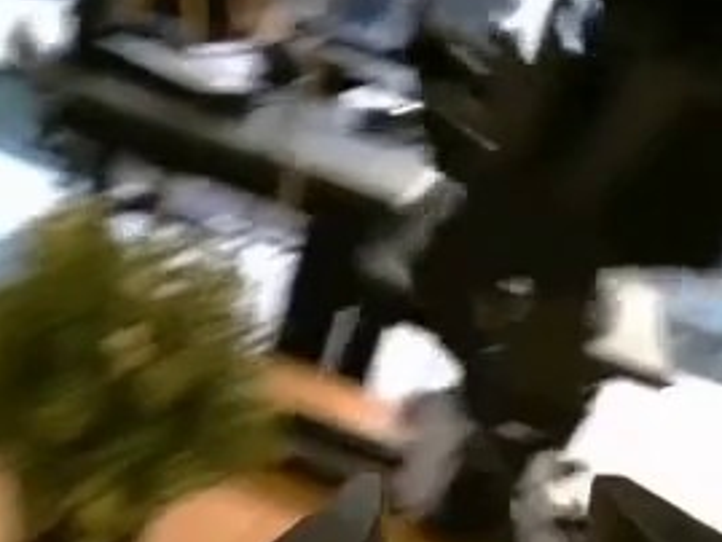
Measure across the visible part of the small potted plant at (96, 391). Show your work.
Actual size ≈ 14.5 cm
Edge pixels: (6, 472), (237, 267)
Size in pixels = √((237 − 6)² + (472 − 267)²) = 309 px
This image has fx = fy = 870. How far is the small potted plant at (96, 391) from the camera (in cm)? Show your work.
Distance = focal length × actual size / size in pixels = 870 × 14.5 / 309 = 40.8 cm
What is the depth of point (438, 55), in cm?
31.1
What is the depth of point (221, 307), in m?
0.430
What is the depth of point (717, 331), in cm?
337.7
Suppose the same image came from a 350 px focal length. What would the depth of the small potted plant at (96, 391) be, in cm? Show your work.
Distance = focal length × actual size / size in pixels = 350 × 14.5 / 309 = 16.4 cm
